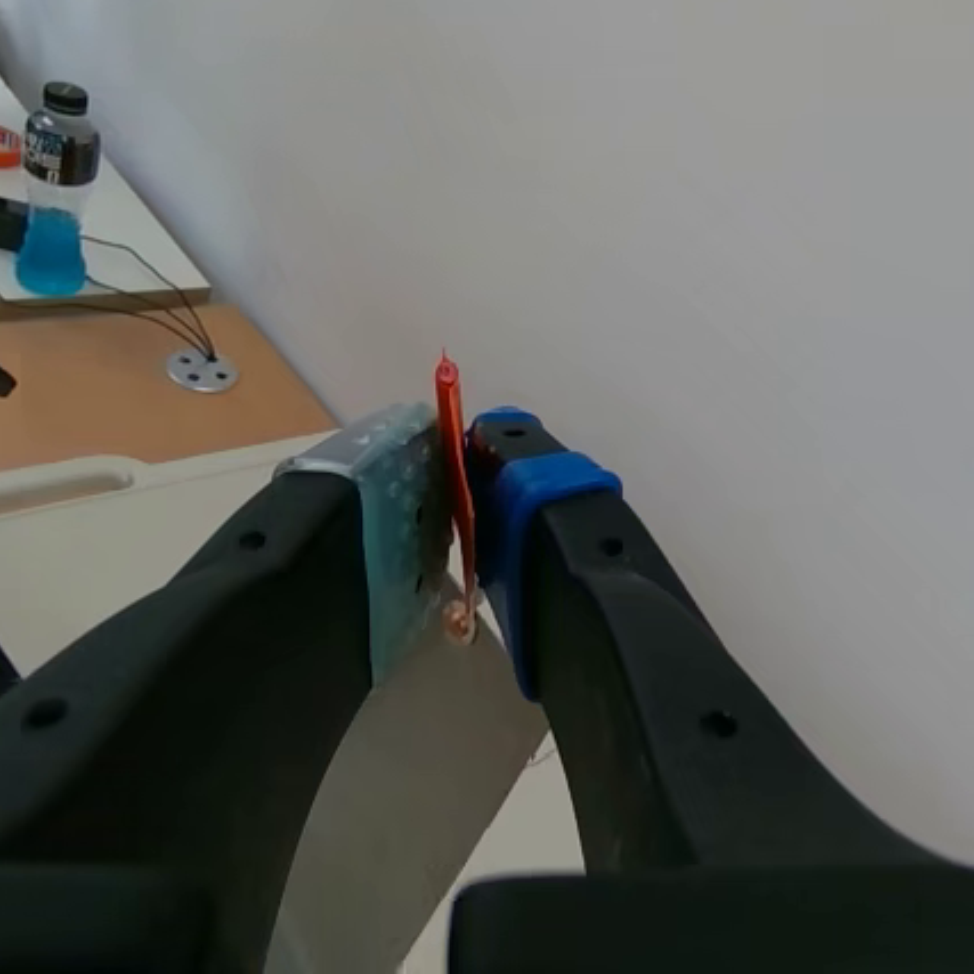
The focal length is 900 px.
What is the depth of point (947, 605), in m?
0.56
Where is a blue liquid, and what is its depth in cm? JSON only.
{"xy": [53, 265], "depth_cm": 96.0}
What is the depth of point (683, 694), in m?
0.07
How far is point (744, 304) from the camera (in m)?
0.62
